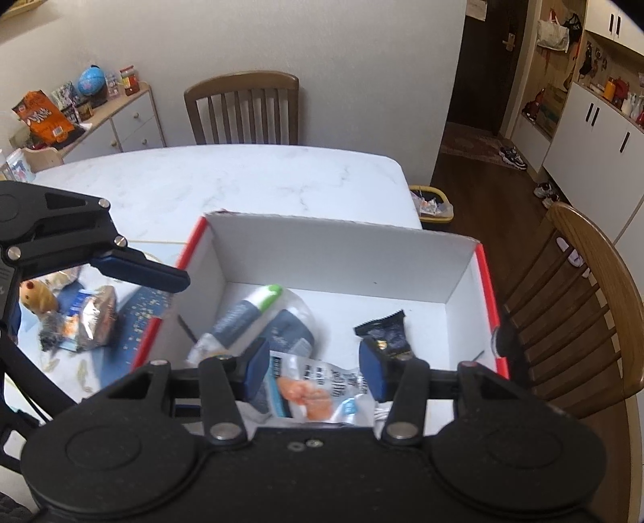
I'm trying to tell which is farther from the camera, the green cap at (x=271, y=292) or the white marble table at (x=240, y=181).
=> The white marble table.
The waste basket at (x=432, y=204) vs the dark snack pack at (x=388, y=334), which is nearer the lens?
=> The dark snack pack.
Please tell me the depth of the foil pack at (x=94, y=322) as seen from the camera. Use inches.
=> 10.7 in.
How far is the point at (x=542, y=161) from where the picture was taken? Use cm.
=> 178.7 cm.
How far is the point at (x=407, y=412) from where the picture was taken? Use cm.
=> 6.6 cm.
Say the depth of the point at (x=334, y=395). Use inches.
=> 10.2 in.
